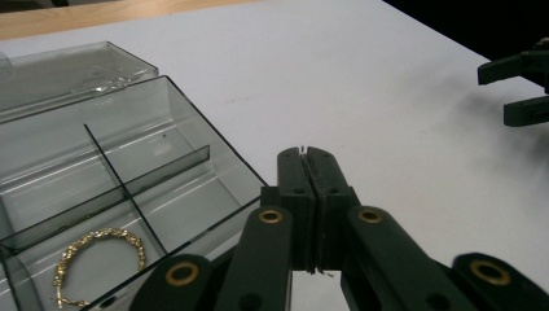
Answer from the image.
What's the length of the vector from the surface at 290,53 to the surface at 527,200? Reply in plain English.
Close to 286 millimetres.
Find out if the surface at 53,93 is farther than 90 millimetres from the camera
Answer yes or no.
yes
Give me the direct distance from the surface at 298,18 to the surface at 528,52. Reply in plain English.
~281 millimetres
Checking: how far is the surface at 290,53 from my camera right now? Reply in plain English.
It's about 347 millimetres away.
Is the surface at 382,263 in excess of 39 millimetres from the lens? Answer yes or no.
yes
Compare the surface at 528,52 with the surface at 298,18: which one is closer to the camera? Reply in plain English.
It's the surface at 528,52.
